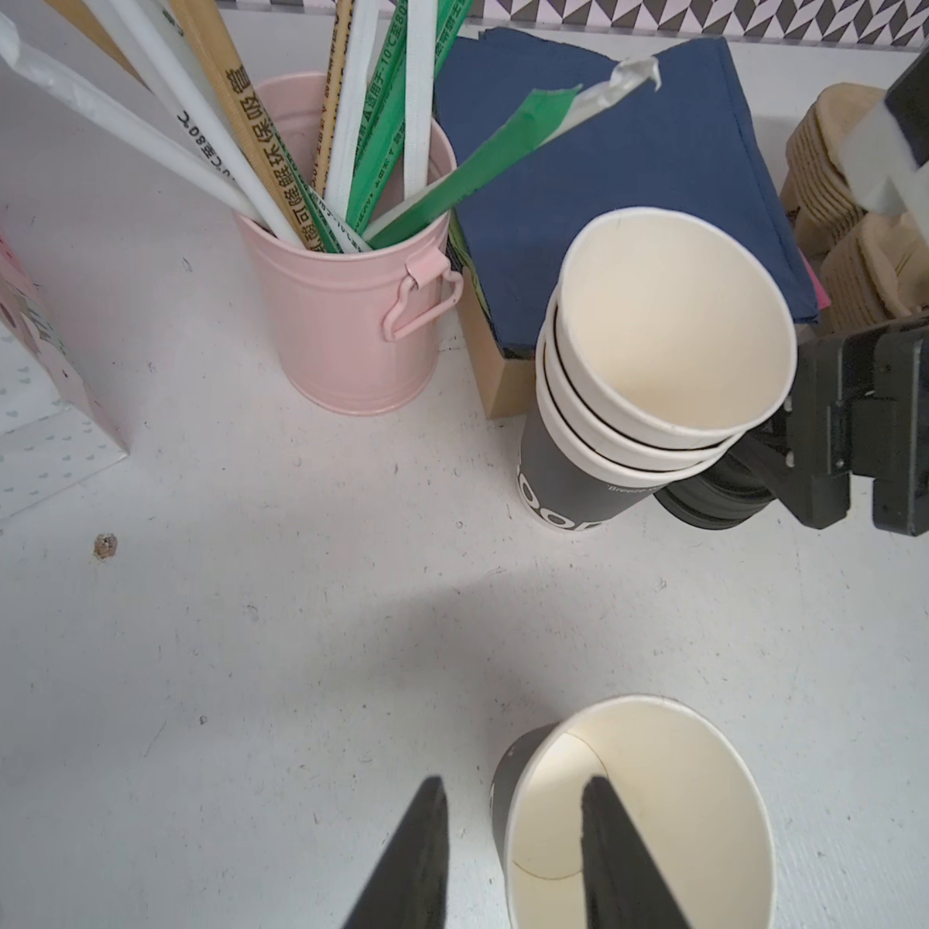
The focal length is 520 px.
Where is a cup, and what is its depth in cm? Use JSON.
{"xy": [677, 346], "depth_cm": 20.8}
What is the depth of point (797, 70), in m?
0.526
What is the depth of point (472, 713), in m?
0.262
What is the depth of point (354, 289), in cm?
21.2
